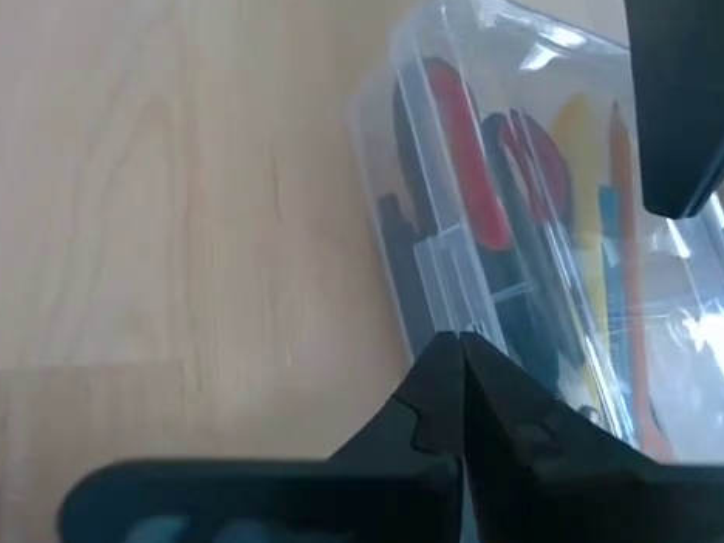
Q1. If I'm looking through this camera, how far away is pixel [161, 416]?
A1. Around 11 centimeters.

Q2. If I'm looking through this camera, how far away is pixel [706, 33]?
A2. Around 10 centimeters.

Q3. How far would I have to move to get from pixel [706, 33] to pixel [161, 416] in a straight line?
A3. Around 14 centimeters.

